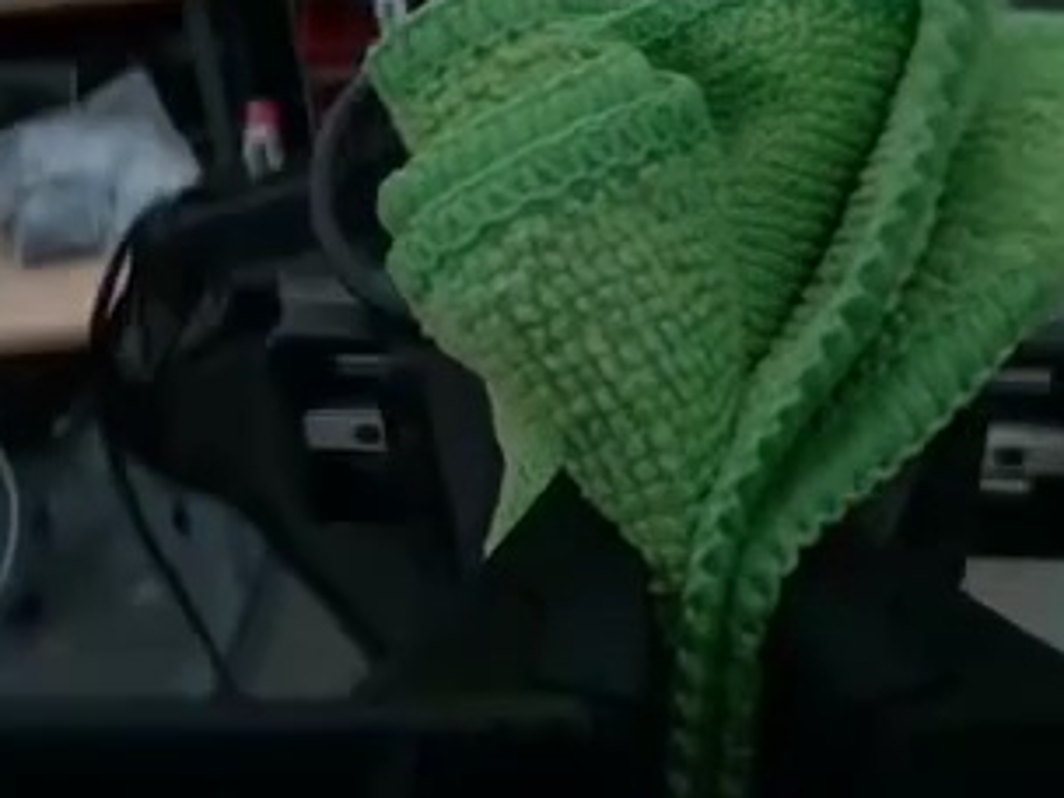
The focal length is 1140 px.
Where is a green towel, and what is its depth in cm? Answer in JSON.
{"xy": [750, 201], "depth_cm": 9.2}
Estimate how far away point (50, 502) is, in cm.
246.3
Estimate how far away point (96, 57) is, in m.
4.223
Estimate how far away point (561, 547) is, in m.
0.078
